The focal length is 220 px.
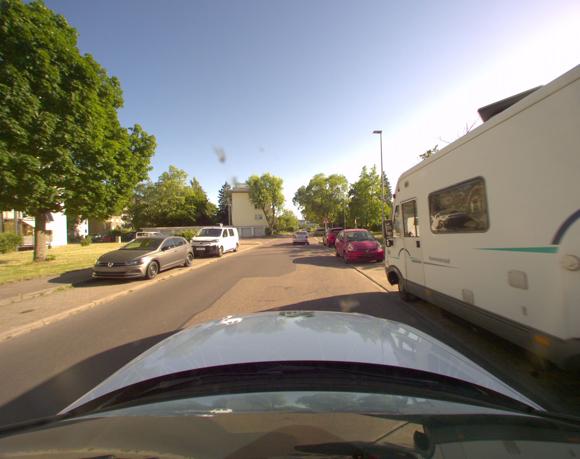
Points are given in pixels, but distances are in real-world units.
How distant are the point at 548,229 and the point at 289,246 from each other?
1853 centimetres

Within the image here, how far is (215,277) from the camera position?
7.54m

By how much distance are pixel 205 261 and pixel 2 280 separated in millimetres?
6691

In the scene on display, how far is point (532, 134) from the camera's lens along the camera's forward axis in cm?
184

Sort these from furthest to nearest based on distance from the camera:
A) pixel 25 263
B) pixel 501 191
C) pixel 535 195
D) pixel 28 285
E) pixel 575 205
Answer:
1. pixel 25 263
2. pixel 28 285
3. pixel 501 191
4. pixel 535 195
5. pixel 575 205

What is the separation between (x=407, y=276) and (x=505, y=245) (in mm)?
2151

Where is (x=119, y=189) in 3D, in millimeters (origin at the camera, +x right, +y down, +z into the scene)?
(-9306, -2046, 11557)

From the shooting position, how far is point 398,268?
450 cm

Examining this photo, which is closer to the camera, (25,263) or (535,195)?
(535,195)

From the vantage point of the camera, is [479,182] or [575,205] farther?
[479,182]

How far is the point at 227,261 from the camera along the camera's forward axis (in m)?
11.8

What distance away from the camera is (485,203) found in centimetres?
234

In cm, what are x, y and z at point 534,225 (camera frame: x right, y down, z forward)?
(208, -3, 188)

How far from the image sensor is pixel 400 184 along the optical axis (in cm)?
421

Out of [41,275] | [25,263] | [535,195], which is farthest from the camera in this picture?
[25,263]

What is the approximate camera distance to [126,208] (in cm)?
1382

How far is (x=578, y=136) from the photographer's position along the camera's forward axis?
5.09 feet

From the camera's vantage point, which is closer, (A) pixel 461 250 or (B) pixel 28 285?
(A) pixel 461 250

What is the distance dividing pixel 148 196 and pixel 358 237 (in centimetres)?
5591

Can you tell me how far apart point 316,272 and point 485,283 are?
5.60 m

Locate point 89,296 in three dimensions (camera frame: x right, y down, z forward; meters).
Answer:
(-5.45, 1.78, 5.77)

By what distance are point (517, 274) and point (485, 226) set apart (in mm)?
556

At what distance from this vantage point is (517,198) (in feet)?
6.57
